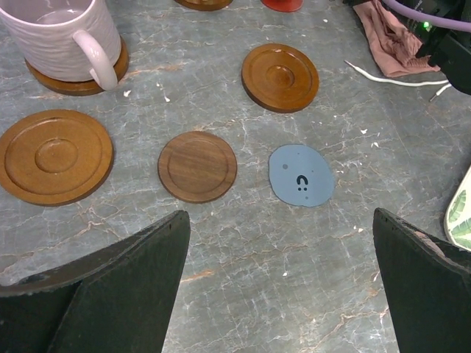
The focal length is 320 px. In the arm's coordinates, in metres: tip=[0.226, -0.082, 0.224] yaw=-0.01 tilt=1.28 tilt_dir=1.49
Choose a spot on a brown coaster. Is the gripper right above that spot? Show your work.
Brown coaster: pixel (54, 151)
Where the gripper would land: (237, 269)
Offset right in the image ≈ -0.202 m
Offset up in the image ≈ 0.117 m
Image right, in the arm's axes = (cos(yaw), sin(yaw)) = (cos(-0.01), sin(-0.01)) = (1.000, -0.010)
Image up, in the arm's axes = (-sin(yaw), cos(yaw)) = (0.010, 1.000)
Move = offset right × image right + offset up × image up = -0.202 × (1.000, -0.010) + 0.117 × (0.010, 1.000) = (-0.201, 0.119) m
Target = tip + move = (0.226, -0.082) + (-0.201, 0.119) = (0.025, 0.037) m
Distance to move = √((-0.201)² + 0.119²) = 0.234 m
Lined up (within 0.02 m)? 0.234 ≥ 0.02, so no
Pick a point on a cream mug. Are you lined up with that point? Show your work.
Cream mug: pixel (63, 31)
Where the gripper would land: (237, 269)
Offset right in the image ≈ -0.183 m
Offset up in the image ≈ 0.204 m
Image right, in the arm's axes = (cos(yaw), sin(yaw)) = (cos(-0.01), sin(-0.01)) = (1.000, -0.010)
Image up, in the arm's axes = (-sin(yaw), cos(yaw)) = (0.010, 1.000)
Move = offset right × image right + offset up × image up = -0.183 × (1.000, -0.010) + 0.204 × (0.010, 1.000) = (-0.181, 0.206) m
Target = tip + move = (0.226, -0.082) + (-0.181, 0.206) = (0.045, 0.124) m
Distance to move = √((-0.181)² + 0.206²) = 0.274 m
Lined up (within 0.02 m)? 0.274 ≥ 0.02, so no
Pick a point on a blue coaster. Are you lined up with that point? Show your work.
Blue coaster: pixel (299, 170)
Where the gripper would land: (237, 269)
Offset right in the image ≈ 0.072 m
Offset up in the image ≈ 0.121 m
Image right, in the arm's axes = (cos(yaw), sin(yaw)) = (cos(-0.01), sin(-0.01)) = (1.000, -0.010)
Image up, in the arm's axes = (-sin(yaw), cos(yaw)) = (0.010, 1.000)
Move = offset right × image right + offset up × image up = 0.072 × (1.000, -0.010) + 0.121 × (0.010, 1.000) = (0.073, 0.120) m
Target = tip + move = (0.226, -0.082) + (0.073, 0.120) = (0.299, 0.038) m
Distance to move = √(0.073² + 0.120²) = 0.140 m
Lined up (within 0.02 m)? 0.140 ≥ 0.02, so no
